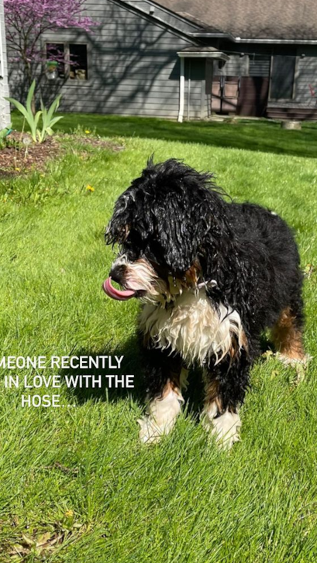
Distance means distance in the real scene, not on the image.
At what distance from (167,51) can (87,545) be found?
24.1 m

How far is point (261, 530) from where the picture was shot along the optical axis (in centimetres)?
221

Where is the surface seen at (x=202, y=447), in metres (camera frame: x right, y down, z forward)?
(0.23, 0.85, 2.67)

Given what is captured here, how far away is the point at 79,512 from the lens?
2.25m

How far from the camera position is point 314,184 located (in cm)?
882

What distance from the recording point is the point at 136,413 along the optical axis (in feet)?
9.64

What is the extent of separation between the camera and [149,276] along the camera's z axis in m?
2.22

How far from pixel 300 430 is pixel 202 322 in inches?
35.9

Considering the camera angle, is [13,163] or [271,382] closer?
[271,382]

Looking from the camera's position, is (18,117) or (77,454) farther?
(18,117)

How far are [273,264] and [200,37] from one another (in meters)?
24.9

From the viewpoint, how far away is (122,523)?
2179 millimetres

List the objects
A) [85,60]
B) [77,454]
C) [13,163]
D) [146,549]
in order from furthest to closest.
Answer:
[85,60] > [13,163] > [77,454] > [146,549]

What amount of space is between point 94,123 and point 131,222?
61.5ft

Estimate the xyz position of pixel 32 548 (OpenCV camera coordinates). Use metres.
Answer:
(-0.50, 1.07, 2.06)

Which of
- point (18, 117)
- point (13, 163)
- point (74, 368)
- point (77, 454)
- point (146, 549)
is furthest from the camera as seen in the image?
point (18, 117)

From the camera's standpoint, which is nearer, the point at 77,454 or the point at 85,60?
the point at 77,454

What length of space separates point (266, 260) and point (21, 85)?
24226 millimetres

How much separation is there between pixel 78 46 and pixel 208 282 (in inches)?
980

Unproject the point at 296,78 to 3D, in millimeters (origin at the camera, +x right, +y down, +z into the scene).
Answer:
(7513, -11066, 28534)

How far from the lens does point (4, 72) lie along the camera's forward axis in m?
10.8

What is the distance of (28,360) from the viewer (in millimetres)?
3208

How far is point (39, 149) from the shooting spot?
8.15m
